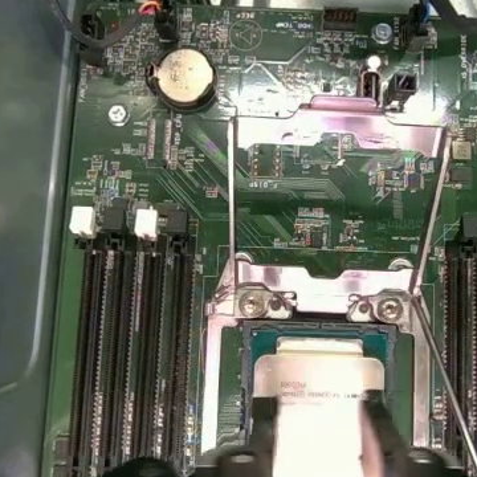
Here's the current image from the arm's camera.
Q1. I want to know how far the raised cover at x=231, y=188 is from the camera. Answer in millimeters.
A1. Estimated at 184 mm.

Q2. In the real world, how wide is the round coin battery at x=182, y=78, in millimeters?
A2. The round coin battery at x=182, y=78: about 23 mm.

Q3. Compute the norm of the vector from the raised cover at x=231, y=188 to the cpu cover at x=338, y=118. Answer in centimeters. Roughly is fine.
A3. Estimated: 5 cm.

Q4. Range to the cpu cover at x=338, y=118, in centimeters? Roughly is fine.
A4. About 19 cm from the camera.

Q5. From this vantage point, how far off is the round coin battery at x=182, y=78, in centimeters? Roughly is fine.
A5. I'd estimate 18 cm.

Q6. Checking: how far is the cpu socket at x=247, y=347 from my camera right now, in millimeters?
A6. Approximately 174 mm.

